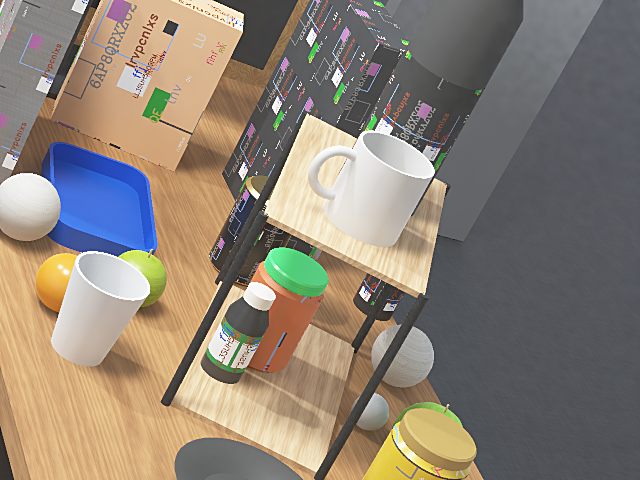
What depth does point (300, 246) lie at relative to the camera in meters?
2.21

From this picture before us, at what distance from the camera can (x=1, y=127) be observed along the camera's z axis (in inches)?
80.26

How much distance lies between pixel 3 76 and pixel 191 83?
300 mm

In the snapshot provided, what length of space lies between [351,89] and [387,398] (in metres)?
0.35

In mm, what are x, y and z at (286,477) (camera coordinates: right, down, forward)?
(-32, 229, 1803)

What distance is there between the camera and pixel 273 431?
1.88 meters

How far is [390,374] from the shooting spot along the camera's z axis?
205.9 cm

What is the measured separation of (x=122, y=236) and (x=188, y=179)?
0.23 meters

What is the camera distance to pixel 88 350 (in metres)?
1.82

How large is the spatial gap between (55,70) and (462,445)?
609mm

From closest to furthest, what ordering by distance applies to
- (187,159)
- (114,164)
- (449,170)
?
(114,164) < (187,159) < (449,170)

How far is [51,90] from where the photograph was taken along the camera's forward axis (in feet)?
7.59

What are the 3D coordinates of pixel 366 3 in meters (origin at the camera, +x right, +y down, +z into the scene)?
(0.054, -0.276, 2.185)

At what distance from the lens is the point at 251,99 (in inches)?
102.77

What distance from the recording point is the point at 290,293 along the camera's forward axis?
1.92 m

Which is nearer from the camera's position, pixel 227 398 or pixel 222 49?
pixel 227 398

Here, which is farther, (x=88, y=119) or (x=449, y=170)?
(x=449, y=170)
